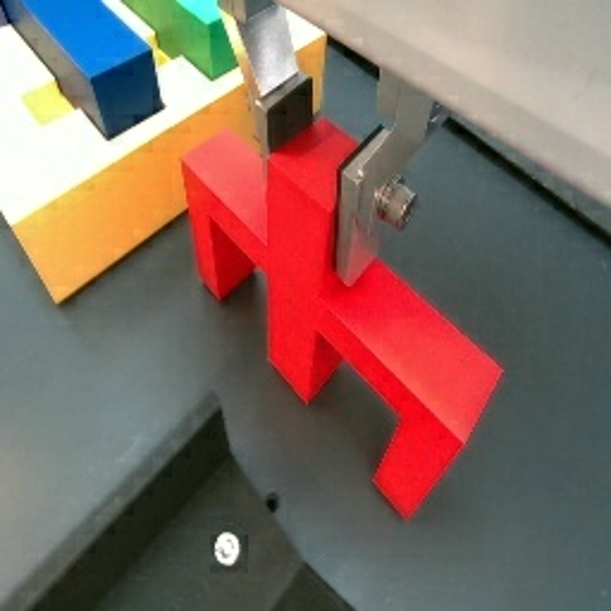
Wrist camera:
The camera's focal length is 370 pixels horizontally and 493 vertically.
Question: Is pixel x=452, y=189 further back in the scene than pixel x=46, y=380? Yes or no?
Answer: Yes.

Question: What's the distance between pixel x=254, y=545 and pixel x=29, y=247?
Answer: ~15.8 cm.

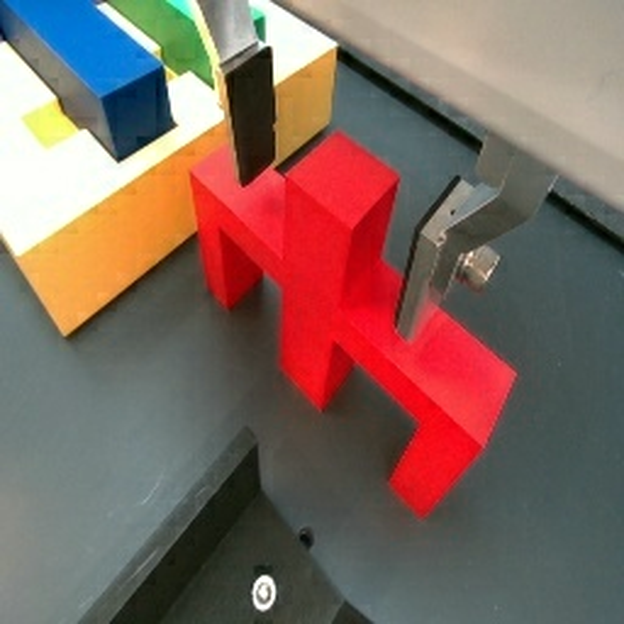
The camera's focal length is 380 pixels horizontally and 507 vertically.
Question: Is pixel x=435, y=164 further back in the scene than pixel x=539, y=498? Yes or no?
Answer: Yes.

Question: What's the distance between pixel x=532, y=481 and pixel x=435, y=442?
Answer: ~8.7 cm.

